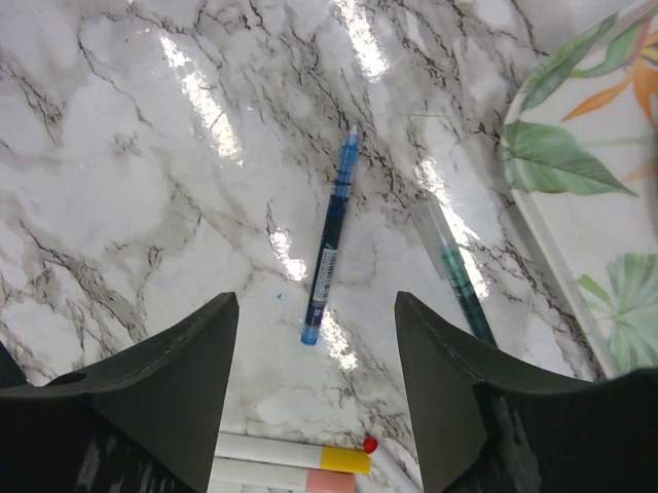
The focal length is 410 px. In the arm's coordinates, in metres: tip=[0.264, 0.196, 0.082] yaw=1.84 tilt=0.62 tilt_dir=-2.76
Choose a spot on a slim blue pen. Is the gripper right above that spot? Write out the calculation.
Slim blue pen: pixel (331, 241)
Going straight down, the gripper lands at: (329, 256)
Error right in the picture: about 0.001 m
Error up in the picture: about 0.007 m
Picture right, in the arm's axes = (cos(yaw), sin(yaw)) = (cos(1.84), sin(1.84)) = (-0.266, 0.964)
Picture up, in the arm's axes = (-sin(yaw), cos(yaw)) = (-0.964, -0.266)
Move = error right * picture right + error up * picture up = 0.001 * (-0.266, 0.964) + 0.007 * (-0.964, -0.266) = (-0.007, -0.001) m
Target = tip + move = (0.264, 0.196) + (-0.007, -0.001) = (0.257, 0.195) m
Distance to move = sqrt((-0.007)^2 + (-0.001)^2) = 0.007 m
Lined up (within 0.02 m)? 0.007 < 0.02, so yes
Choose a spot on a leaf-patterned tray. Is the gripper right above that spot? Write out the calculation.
Leaf-patterned tray: pixel (596, 205)
Going straight down, the gripper lands at: (329, 256)
Error right in the picture: about 0.132 m
Error up in the picture: about 0.026 m
Picture right, in the arm's axes = (cos(yaw), sin(yaw)) = (cos(1.84), sin(1.84)) = (-0.266, 0.964)
Picture up, in the arm's axes = (-sin(yaw), cos(yaw)) = (-0.964, -0.266)
Move = error right * picture right + error up * picture up = 0.132 * (-0.266, 0.964) + 0.026 * (-0.964, -0.266) = (-0.060, 0.120) m
Target = tip + move = (0.264, 0.196) + (-0.060, 0.120) = (0.204, 0.316) m
Distance to move = sqrt((-0.060)^2 + 0.120^2) = 0.134 m
Lined up (within 0.02 m)? 0.134 >= 0.02, so no
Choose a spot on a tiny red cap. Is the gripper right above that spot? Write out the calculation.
Tiny red cap: pixel (369, 445)
Going straight down, the gripper lands at: (329, 256)
Error right in the picture: about 0.022 m
Error up in the picture: about -0.122 m
Picture right, in the arm's axes = (cos(yaw), sin(yaw)) = (cos(1.84), sin(1.84)) = (-0.266, 0.964)
Picture up, in the arm's axes = (-sin(yaw), cos(yaw)) = (-0.964, -0.266)
Move = error right * picture right + error up * picture up = 0.022 * (-0.266, 0.964) + (-0.122) * (-0.964, -0.266) = (0.112, 0.054) m
Target = tip + move = (0.264, 0.196) + (0.112, 0.054) = (0.376, 0.250) m
Distance to move = sqrt(0.112^2 + 0.054^2) = 0.124 m
Lined up (within 0.02 m)? 0.124 >= 0.02, so no
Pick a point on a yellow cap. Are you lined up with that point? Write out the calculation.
Yellow cap: pixel (344, 458)
Going straight down, the gripper lands at: (329, 256)
Error right in the picture: about 0.008 m
Error up in the picture: about -0.130 m
Picture right, in the arm's axes = (cos(yaw), sin(yaw)) = (cos(1.84), sin(1.84)) = (-0.266, 0.964)
Picture up, in the arm's axes = (-sin(yaw), cos(yaw)) = (-0.964, -0.266)
Move = error right * picture right + error up * picture up = 0.008 * (-0.266, 0.964) + (-0.130) * (-0.964, -0.266) = (0.123, 0.042) m
Target = tip + move = (0.264, 0.196) + (0.123, 0.042) = (0.387, 0.238) m
Distance to move = sqrt(0.123^2 + 0.042^2) = 0.130 m
Lined up (within 0.02 m)? 0.130 >= 0.02, so no
